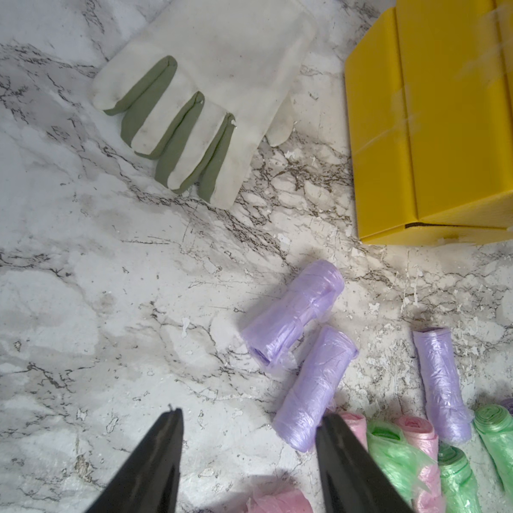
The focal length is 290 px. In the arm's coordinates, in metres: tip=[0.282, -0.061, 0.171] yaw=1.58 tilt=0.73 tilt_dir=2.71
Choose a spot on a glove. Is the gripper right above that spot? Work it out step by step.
Glove: pixel (196, 82)
Going straight down, the gripper lands at: (180, 360)
Error right in the image ≈ 0.004 m
Error up in the image ≈ 0.232 m
Image right, in the arm's axes = (cos(yaw), sin(yaw)) = (cos(1.58), sin(1.58)) = (-0.009, 1.000)
Image up, in the arm's axes = (-sin(yaw), cos(yaw)) = (-1.000, -0.009)
Move = error right × image right + error up × image up = 0.004 × (-0.009, 1.000) + 0.232 × (-1.000, -0.009) = (-0.232, 0.002) m
New position = tip + move = (0.282, -0.061) + (-0.232, 0.002) = (0.050, -0.059) m
Distance to move = √((-0.232)² + 0.002²) = 0.232 m
Lined up (within 0.02 m)? 0.232 ≥ 0.02, so no
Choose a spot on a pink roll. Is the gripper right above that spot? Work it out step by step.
Pink roll: pixel (418, 430)
Going straight down, the gripper lands at: (180, 360)
Error right in the image ≈ 0.223 m
Error up in the image ≈ -0.069 m
Image right, in the arm's axes = (cos(yaw), sin(yaw)) = (cos(1.58), sin(1.58)) = (-0.009, 1.000)
Image up, in the arm's axes = (-sin(yaw), cos(yaw)) = (-1.000, -0.009)
Move = error right × image right + error up × image up = 0.223 × (-0.009, 1.000) + (-0.069) × (-1.000, -0.009) = (0.067, 0.224) m
New position = tip + move = (0.282, -0.061) + (0.067, 0.224) = (0.349, 0.163) m
Distance to move = √(0.067² + 0.224²) = 0.234 m
Lined up (within 0.02 m)? 0.234 ≥ 0.02, so no
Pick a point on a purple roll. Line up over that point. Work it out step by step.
Purple roll: pixel (310, 396)
Going straight down, the gripper lands at: (180, 360)
Error right in the image ≈ 0.104 m
Error up in the image ≈ -0.029 m
Image right, in the arm's axes = (cos(yaw), sin(yaw)) = (cos(1.58), sin(1.58)) = (-0.009, 1.000)
Image up, in the arm's axes = (-sin(yaw), cos(yaw)) = (-1.000, -0.009)
Move = error right × image right + error up × image up = 0.104 × (-0.009, 1.000) + (-0.029) × (-1.000, -0.009) = (0.028, 0.104) m
New position = tip + move = (0.282, -0.061) + (0.028, 0.104) = (0.310, 0.043) m
Distance to move = √(0.028² + 0.104²) = 0.108 m
Lined up to begin with (within 0.02 m)? 0.108 ≥ 0.02, so no
